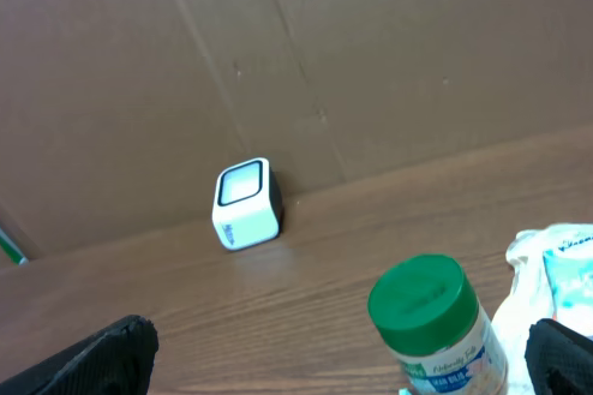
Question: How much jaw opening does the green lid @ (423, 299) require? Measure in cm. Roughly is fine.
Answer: 6 centimetres

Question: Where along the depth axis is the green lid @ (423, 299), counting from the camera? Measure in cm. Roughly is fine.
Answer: 23 centimetres

